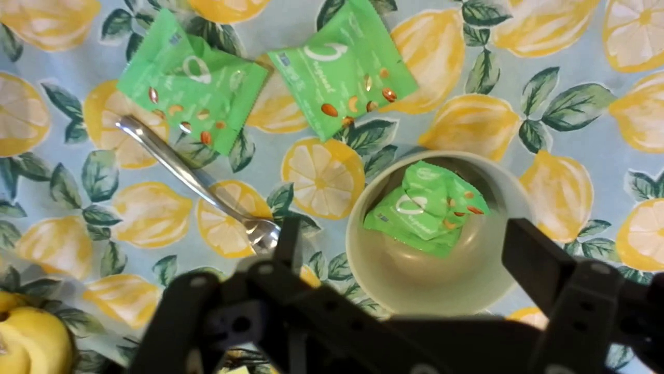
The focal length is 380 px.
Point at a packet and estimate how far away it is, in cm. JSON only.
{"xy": [188, 81], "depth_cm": 29.8}
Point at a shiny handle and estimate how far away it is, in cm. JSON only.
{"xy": [139, 131], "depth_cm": 33.5}
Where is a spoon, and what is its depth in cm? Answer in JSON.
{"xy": [263, 230], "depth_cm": 35.9}
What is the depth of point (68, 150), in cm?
34.5
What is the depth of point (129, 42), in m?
0.31
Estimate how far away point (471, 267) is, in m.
0.33
